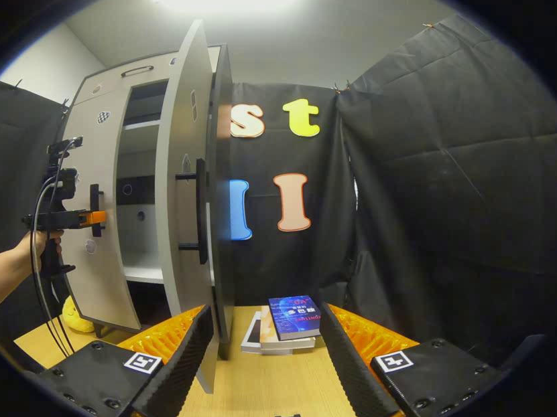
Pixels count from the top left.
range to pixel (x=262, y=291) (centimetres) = 110.4
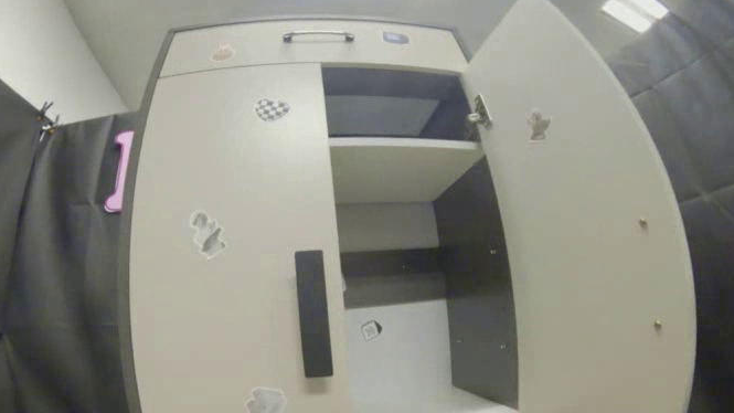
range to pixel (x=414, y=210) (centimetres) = 35.3
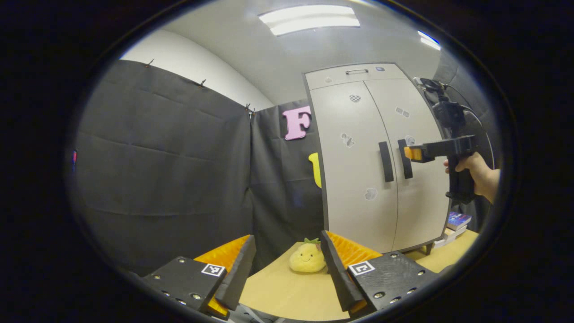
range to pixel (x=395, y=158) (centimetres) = 38.7
